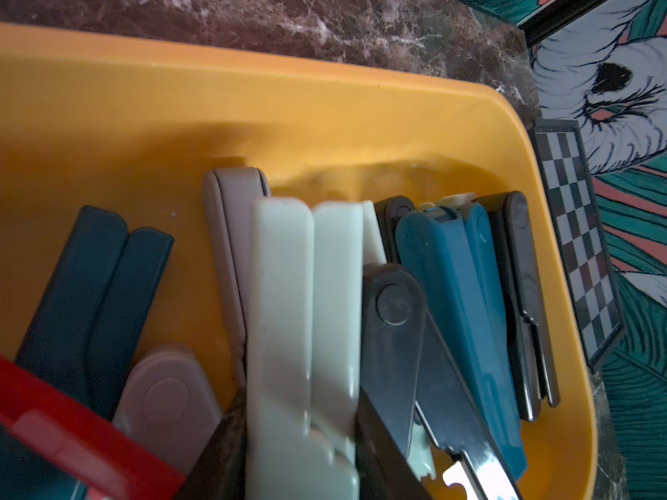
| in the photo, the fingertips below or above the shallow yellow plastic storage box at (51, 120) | below |
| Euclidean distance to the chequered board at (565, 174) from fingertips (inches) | 15.5 |
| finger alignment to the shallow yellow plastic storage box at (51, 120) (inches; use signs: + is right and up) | -2.9, 3.2 |
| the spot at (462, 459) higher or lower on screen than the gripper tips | lower |
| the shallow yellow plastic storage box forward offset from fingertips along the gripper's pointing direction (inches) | 1.1 |
